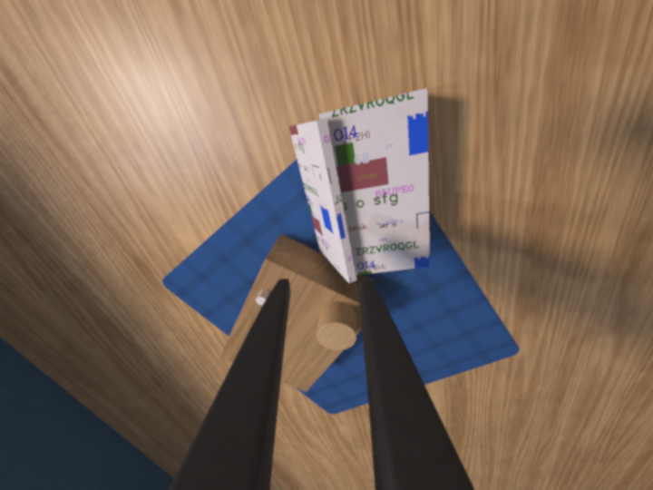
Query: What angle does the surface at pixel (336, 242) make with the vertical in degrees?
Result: 28
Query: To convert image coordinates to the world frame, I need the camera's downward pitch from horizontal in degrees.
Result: 60
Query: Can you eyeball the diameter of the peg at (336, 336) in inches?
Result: 1.4
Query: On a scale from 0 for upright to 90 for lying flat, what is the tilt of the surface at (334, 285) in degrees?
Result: 1
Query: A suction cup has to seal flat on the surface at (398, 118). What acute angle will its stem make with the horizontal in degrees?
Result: 90
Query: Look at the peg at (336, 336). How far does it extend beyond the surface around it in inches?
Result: 1.1
